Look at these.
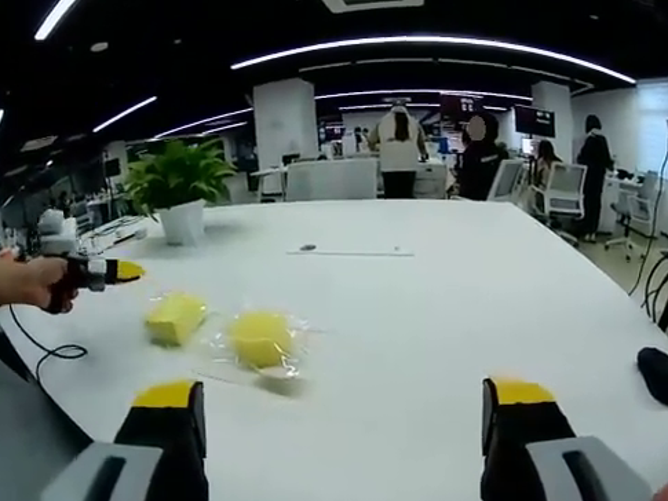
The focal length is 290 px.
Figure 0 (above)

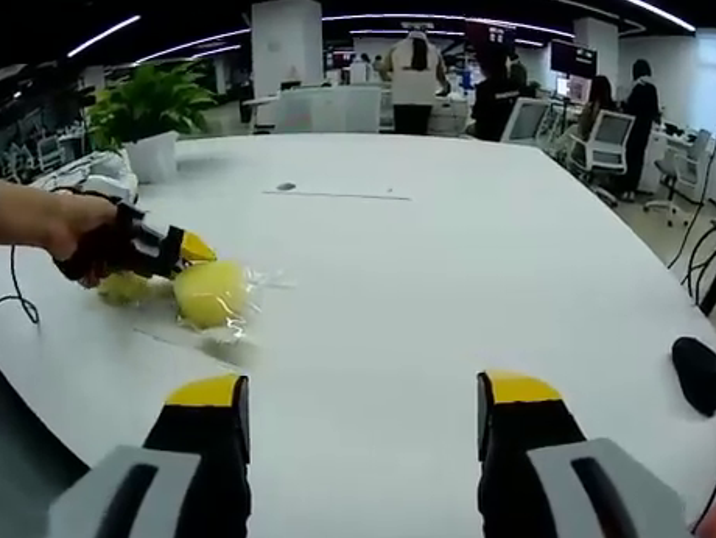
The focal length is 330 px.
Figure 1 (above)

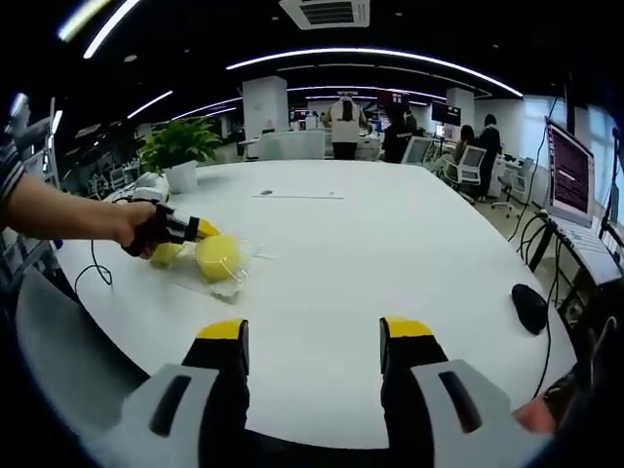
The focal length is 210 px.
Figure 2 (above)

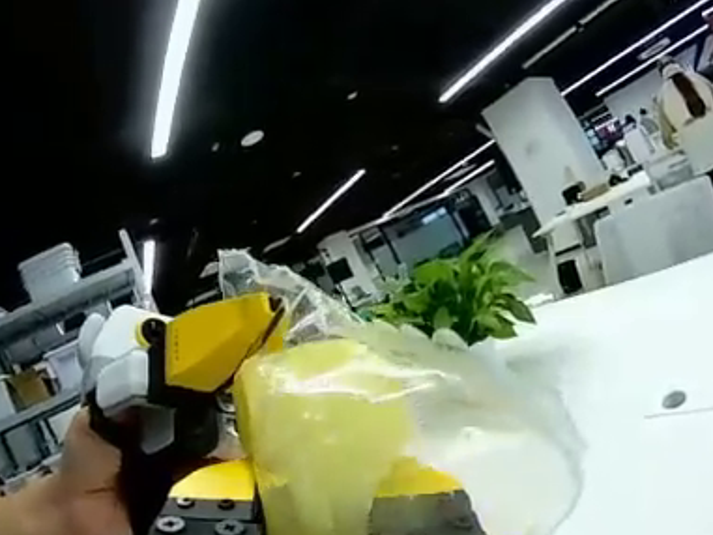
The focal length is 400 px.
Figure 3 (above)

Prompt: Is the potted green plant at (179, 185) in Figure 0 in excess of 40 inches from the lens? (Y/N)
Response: N

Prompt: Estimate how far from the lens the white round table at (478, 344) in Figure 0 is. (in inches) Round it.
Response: The depth is 12 inches.

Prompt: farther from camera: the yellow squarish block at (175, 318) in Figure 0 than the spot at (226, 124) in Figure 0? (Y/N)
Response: N

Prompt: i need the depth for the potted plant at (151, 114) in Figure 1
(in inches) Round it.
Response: The potted plant at (151, 114) in Figure 1 sits about 25 inches away.

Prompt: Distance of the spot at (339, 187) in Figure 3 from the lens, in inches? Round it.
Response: Approximately 196 inches.

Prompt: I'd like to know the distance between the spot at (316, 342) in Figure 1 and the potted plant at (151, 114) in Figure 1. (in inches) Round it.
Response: I'd say 29 inches.

